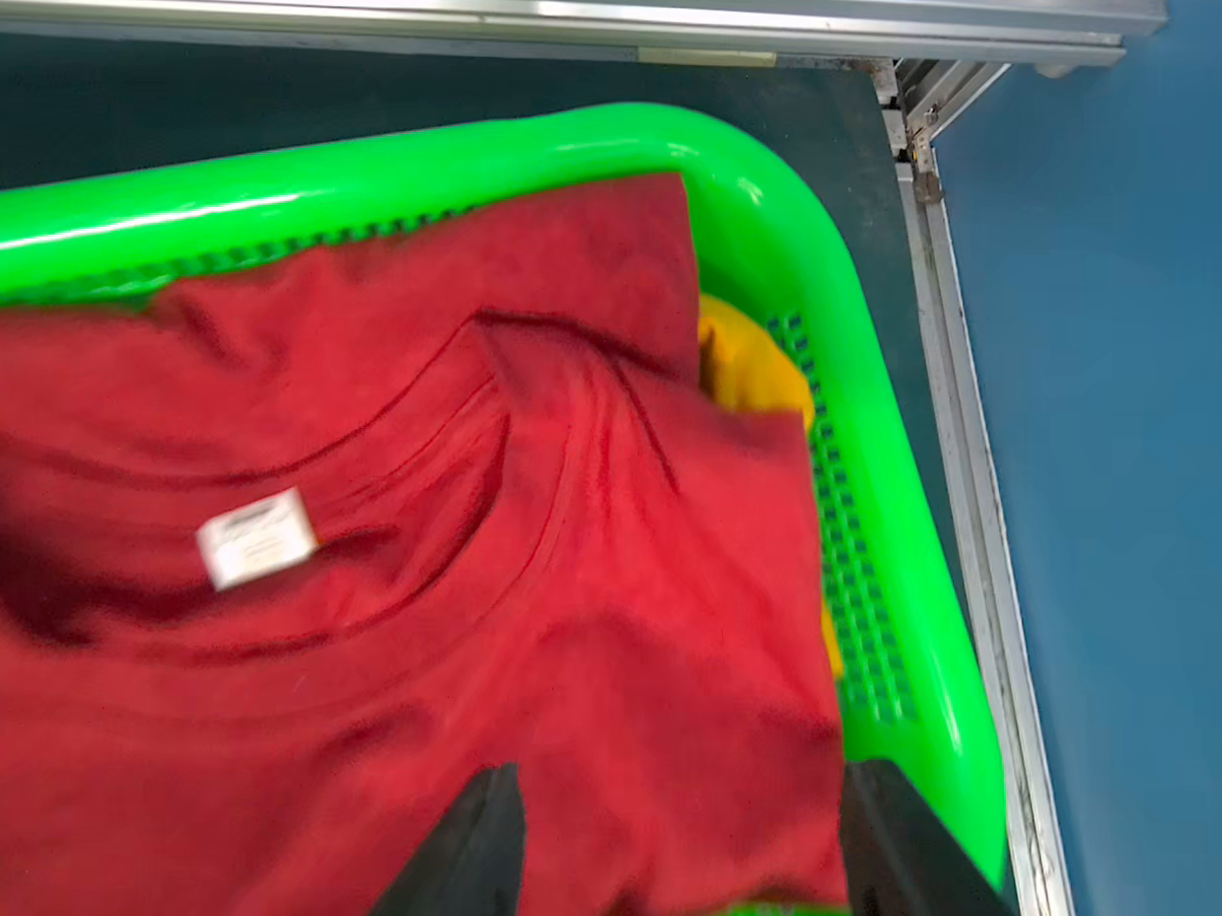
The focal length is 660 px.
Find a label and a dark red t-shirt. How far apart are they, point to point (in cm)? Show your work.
Label: at (259, 538), depth ≈ 19.3 cm
Dark red t-shirt: at (89, 785), depth ≈ 17.9 cm
Offset across the image ≈ 7.1 cm
Depth offset = 19.3 - 17.9 = 1.4 cm
Total distance = sqrt(offset across the image^2 + depth offset^2) = sqrt(7.1^2 + 1.4^2) = 7.2 cm
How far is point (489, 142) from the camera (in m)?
0.207
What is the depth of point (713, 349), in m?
0.233
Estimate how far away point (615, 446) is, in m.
0.206
